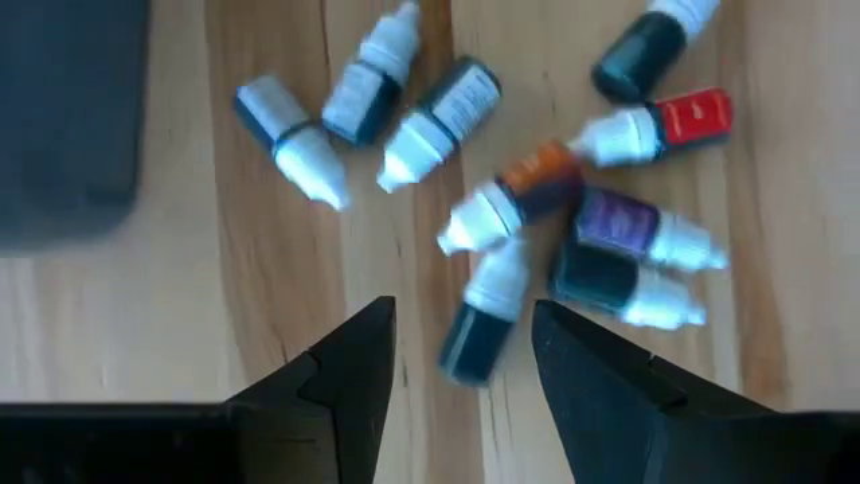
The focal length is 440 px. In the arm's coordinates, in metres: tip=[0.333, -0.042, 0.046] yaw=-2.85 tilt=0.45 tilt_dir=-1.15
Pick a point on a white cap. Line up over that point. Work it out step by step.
White cap: pixel (419, 147)
Spot straight below the gripper: (471, 316)
Offset right in the picture ≈ -0.016 m
Offset up in the picture ≈ 0.052 m
Picture right, in the arm's axes = (cos(yaw), sin(yaw)) = (cos(-2.85), sin(-2.85)) = (-0.958, -0.287)
Picture up, in the arm's axes = (-sin(yaw), cos(yaw)) = (0.287, -0.958)
Move = offset right * picture right + offset up * picture up = -0.016 * (-0.958, -0.287) + 0.052 * (0.287, -0.958) = (0.030, -0.045) m
Target = tip + move = (0.333, -0.042) + (0.030, -0.045) = (0.363, -0.087) m
Distance to move = sqrt(0.030^2 + (-0.045)^2) = 0.054 m
Lined up before moving (within 0.02 m)? 0.054 >= 0.02, so no
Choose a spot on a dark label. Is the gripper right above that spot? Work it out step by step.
Dark label: pixel (616, 221)
Spot straight below the gripper: (471, 316)
Offset right in the picture ≈ 0.043 m
Offset up in the picture ≈ 0.029 m
Picture right, in the arm's axes = (cos(yaw), sin(yaw)) = (cos(-2.85), sin(-2.85)) = (-0.958, -0.287)
Picture up, in the arm's axes = (-sin(yaw), cos(yaw)) = (0.287, -0.958)
Move = offset right * picture right + offset up * picture up = 0.043 * (-0.958, -0.287) + 0.029 * (0.287, -0.958) = (-0.033, -0.040) m
Target = tip + move = (0.333, -0.042) + (-0.033, -0.040) = (0.300, -0.082) m
Distance to move = sqrt((-0.033)^2 + (-0.040)^2) = 0.052 m
Lined up (within 0.02 m)? 0.052 >= 0.02, so no
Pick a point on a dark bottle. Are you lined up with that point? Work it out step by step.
Dark bottle: pixel (664, 31)
Spot straight below the gripper: (471, 316)
Offset right in the picture ≈ 0.059 m
Offset up in the picture ≈ 0.085 m
Picture right, in the arm's axes = (cos(yaw), sin(yaw)) = (cos(-2.85), sin(-2.85)) = (-0.958, -0.287)
Picture up, in the arm's axes = (-sin(yaw), cos(yaw)) = (0.287, -0.958)
Move = offset right * picture right + offset up * picture up = 0.059 * (-0.958, -0.287) + 0.085 * (0.287, -0.958) = (-0.032, -0.098) m
Target = tip + move = (0.333, -0.042) + (-0.032, -0.098) = (0.301, -0.140) m
Distance to move = sqrt((-0.032)^2 + (-0.098)^2) = 0.103 m
Lined up (within 0.02 m)? 0.103 >= 0.02, so no
